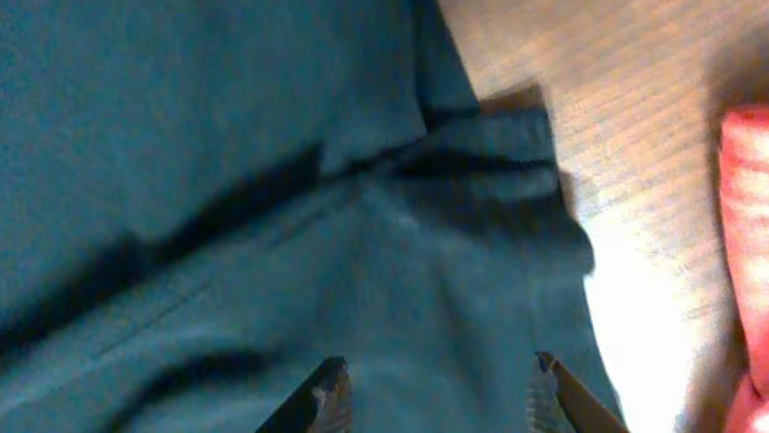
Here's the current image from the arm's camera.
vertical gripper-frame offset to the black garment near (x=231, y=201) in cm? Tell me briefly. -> Target offset 0.4 cm up.
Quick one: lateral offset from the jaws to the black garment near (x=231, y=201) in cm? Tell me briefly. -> Roughly 6.3 cm left for the black garment near (x=231, y=201).
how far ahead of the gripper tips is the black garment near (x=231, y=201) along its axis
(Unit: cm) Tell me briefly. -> 7.5 cm in the pointing direction.
